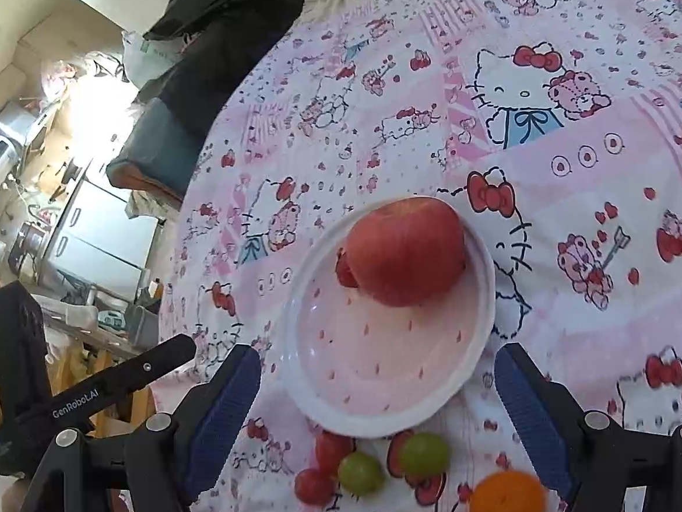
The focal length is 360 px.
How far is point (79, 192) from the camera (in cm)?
194.0
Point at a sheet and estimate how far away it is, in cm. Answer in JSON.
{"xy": [654, 58], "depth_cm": 19.7}
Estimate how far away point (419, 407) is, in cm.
21.9
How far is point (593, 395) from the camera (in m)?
0.162
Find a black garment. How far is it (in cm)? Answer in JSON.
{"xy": [222, 5], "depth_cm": 84.7}
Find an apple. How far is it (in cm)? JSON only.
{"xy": [406, 251], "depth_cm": 23.0}
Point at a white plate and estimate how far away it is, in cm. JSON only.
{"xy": [473, 361], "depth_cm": 21.1}
